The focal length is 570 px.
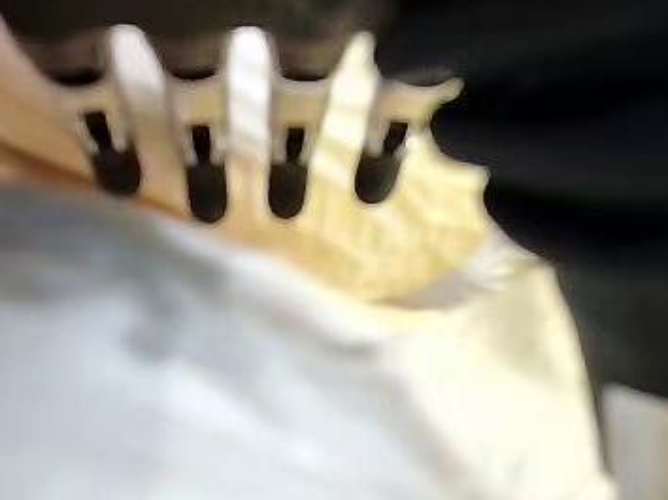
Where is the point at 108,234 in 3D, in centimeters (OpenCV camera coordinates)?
(-7.0, -0.5, 17.2)

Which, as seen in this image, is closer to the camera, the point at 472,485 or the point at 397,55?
the point at 397,55

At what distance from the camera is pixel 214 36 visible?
0.281ft

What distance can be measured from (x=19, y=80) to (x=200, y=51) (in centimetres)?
8.9

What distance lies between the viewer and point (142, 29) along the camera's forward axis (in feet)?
0.270

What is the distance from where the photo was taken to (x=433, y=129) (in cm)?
7.0

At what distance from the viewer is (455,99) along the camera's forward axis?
0.218 ft

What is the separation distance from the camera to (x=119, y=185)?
6.02 inches

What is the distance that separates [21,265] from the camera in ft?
0.505

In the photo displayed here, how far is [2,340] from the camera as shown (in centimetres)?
14.1

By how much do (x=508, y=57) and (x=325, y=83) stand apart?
82 millimetres

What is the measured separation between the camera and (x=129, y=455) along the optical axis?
14.5cm

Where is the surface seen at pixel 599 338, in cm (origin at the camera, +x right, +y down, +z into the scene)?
(2.9, 1.0, 6.6)

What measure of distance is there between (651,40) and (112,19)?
0.213 ft

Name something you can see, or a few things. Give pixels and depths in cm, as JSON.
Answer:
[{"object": "cabbage", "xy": [110, 493], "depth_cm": 13.6}]

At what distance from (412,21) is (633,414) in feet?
0.160
